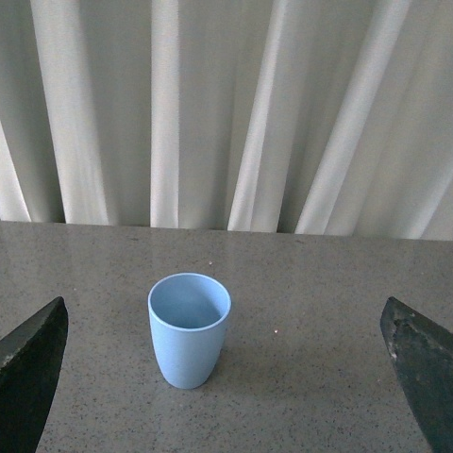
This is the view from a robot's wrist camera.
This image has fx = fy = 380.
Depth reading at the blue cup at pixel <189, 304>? 40.1 centimeters.
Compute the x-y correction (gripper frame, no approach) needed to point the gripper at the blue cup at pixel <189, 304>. Left 0.4 centimeters, down 19.8 centimeters.
